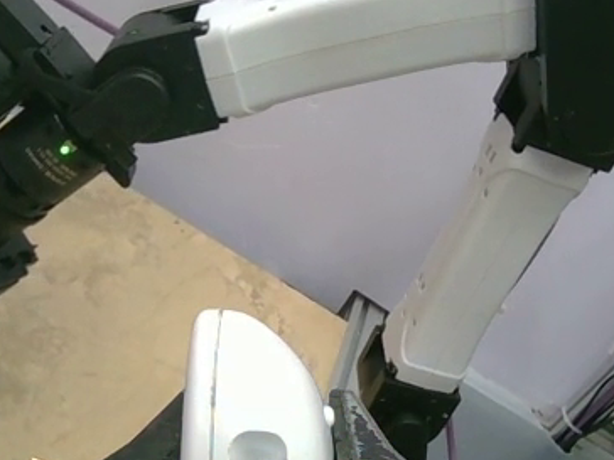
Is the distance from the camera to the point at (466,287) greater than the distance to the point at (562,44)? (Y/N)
Y.
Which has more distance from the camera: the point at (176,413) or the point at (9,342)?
It's the point at (9,342).
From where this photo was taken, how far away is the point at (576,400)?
Depth: 86.0 cm.
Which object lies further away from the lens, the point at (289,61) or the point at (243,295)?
The point at (243,295), by depth.
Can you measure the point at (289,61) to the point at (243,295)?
They're about 40.4 cm apart.
